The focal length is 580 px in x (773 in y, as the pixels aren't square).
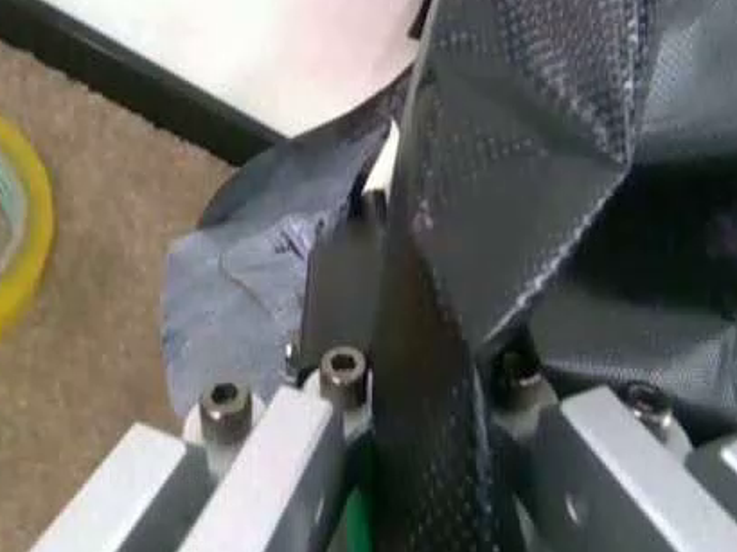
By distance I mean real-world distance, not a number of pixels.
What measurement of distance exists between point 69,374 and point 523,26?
0.40 meters

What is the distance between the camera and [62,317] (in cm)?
40.7

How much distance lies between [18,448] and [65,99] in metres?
0.21

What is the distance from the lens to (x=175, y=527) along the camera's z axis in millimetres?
79

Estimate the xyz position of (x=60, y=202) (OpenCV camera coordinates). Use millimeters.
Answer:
(-235, -42, 432)

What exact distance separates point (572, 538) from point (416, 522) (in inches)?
0.88

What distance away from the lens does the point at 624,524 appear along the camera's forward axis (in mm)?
75

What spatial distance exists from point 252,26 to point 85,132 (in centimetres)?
15.8

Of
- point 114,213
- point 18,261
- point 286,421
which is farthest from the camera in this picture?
point 114,213

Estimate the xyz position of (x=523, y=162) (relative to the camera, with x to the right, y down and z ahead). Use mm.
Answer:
(24, -13, 90)

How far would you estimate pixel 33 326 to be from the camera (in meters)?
0.39

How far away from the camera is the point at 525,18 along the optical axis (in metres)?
0.09

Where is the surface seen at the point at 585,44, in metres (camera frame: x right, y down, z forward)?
(0.031, -0.025, 0.084)

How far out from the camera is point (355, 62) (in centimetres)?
43.9

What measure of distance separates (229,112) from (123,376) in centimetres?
18.1

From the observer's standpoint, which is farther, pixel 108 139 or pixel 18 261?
pixel 108 139

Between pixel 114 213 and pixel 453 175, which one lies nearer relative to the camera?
pixel 453 175

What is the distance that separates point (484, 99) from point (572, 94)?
0.52 inches

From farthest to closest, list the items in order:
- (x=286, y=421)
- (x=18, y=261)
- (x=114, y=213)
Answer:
(x=114, y=213)
(x=18, y=261)
(x=286, y=421)

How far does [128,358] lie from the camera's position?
1.396 feet

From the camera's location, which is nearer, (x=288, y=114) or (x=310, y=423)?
(x=310, y=423)

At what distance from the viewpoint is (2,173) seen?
386mm

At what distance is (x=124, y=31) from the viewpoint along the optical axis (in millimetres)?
432
